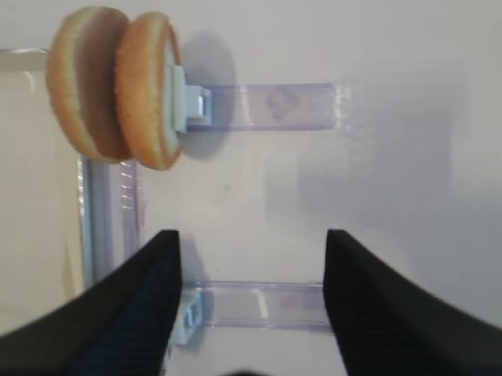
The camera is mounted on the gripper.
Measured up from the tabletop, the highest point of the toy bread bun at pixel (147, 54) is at nine centimetres.
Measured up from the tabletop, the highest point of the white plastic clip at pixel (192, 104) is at seven centimetres.
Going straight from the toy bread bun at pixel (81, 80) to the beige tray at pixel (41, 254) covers eighteen centimetres.
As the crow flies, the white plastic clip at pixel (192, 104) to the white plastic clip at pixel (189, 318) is fifteen centimetres.
